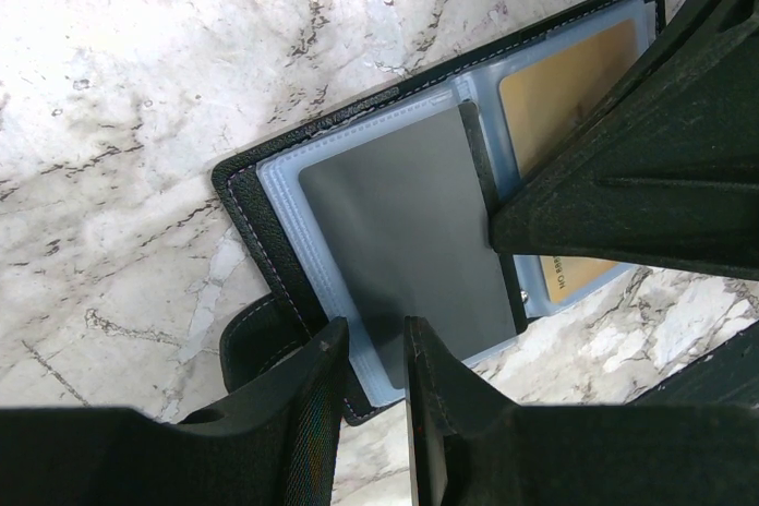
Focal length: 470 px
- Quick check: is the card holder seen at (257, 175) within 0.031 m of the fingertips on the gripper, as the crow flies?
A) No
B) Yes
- A
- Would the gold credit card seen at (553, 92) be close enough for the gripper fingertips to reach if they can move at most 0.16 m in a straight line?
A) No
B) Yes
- B
